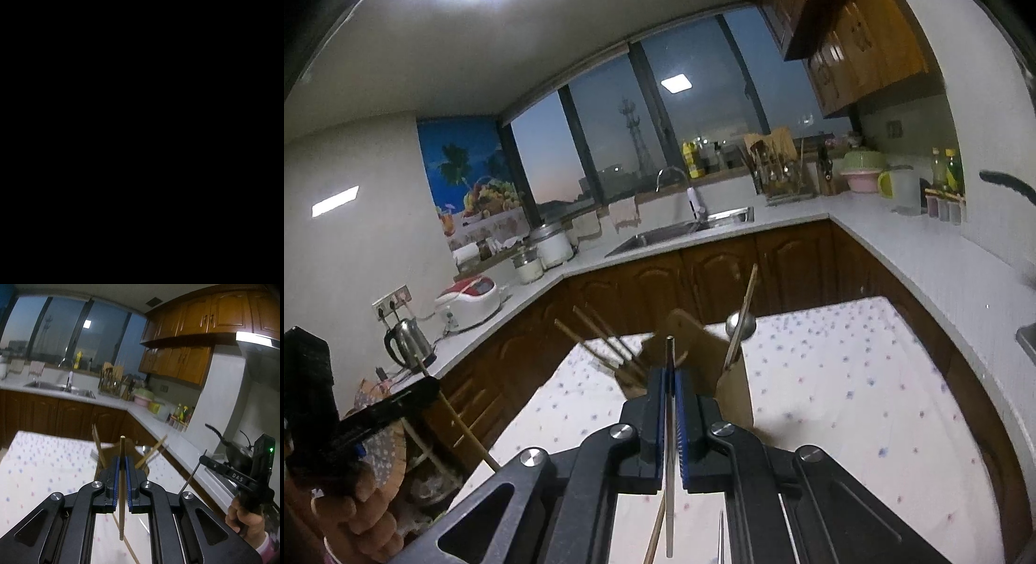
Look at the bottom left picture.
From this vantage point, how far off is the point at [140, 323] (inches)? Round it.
About 67 inches
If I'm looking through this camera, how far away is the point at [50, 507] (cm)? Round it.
About 4 centimeters
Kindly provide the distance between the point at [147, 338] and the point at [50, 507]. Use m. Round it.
About 1.94 meters
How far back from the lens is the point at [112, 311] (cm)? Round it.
About 148 centimeters
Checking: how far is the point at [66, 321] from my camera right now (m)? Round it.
About 1.26 meters
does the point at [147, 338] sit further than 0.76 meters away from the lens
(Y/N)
Y
